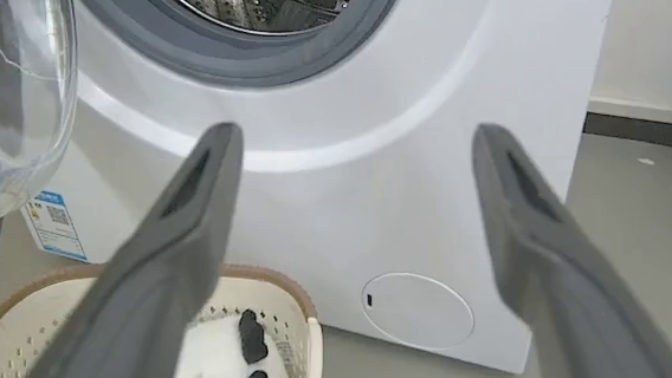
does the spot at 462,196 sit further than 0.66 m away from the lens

No.

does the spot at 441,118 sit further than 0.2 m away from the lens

Yes.

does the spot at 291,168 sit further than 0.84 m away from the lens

No.

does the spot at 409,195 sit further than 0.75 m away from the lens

No.

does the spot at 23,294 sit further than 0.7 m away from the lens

No.

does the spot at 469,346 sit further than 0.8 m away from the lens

No.

